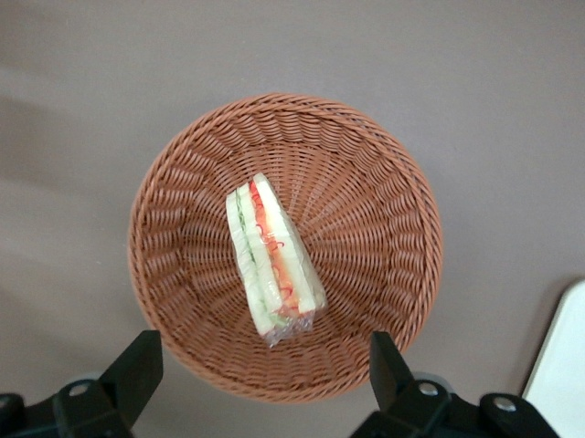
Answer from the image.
the spot at (335,250) depth value (inches):
14.3
farther of the spot at (454,401) and the spot at (104,324):
spot at (104,324)
estimated depth of the spot at (221,225) (inches):
14.4
camera range to the spot at (109,52) (inches):
14.4
spatial distance the spot at (335,250) to the spot at (221,225) (inches):
4.7
